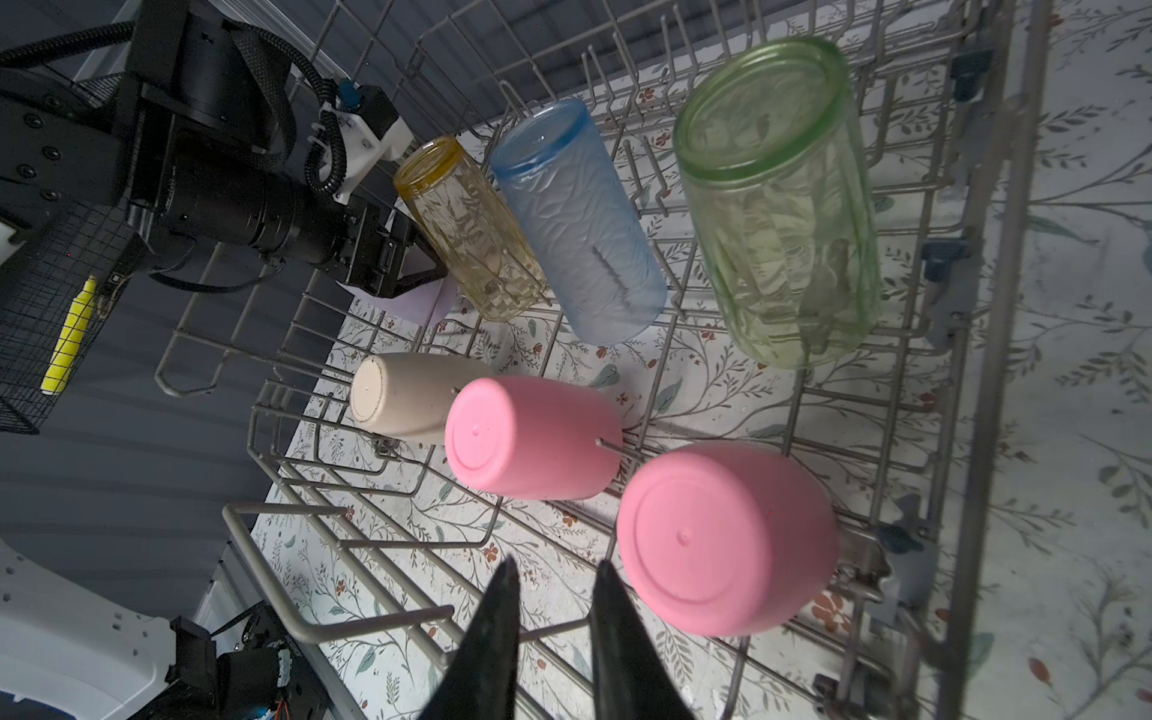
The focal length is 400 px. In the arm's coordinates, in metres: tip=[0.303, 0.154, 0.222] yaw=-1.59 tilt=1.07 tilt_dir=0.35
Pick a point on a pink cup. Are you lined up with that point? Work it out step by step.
Pink cup: at (726, 523)
Spot straight below the gripper: (661, 585)
Error right in the picture: about 0.027 m
Error up in the picture: about 0.018 m
Picture right, in the arm's axes = (cos(yaw), sin(yaw)) = (cos(-1.59), sin(-1.59)) = (-0.019, -1.000)
Picture up, in the arm's axes = (-sin(yaw), cos(yaw)) = (1.000, -0.019)
Move = error right * picture right + error up * picture up = 0.027 * (-0.019, -1.000) + 0.018 * (1.000, -0.019) = (0.017, -0.027) m
New position = tip + move = (0.303, 0.154) + (0.017, -0.027) = (0.320, 0.127) m
Length of the move = sqrt(0.017^2 + (-0.027)^2) = 0.032 m
Lined up (within 0.02 m)? 0.032 >= 0.02, so no
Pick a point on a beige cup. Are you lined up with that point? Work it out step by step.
Beige cup: at (405, 386)
Spot straight below the gripper: (661, 585)
Error right in the picture: about -0.181 m
Error up in the picture: about 0.118 m
Picture right, in the arm's axes = (cos(yaw), sin(yaw)) = (cos(-1.59), sin(-1.59)) = (-0.019, -1.000)
Picture up, in the arm's axes = (-sin(yaw), cos(yaw)) = (1.000, -0.019)
Move = error right * picture right + error up * picture up = -0.181 * (-0.019, -1.000) + 0.118 * (1.000, -0.019) = (0.121, 0.179) m
New position = tip + move = (0.303, 0.154) + (0.121, 0.179) = (0.424, 0.333) m
Length of the move = sqrt(0.121^2 + 0.179^2) = 0.216 m
Lined up (within 0.02 m)? 0.216 >= 0.02, so no
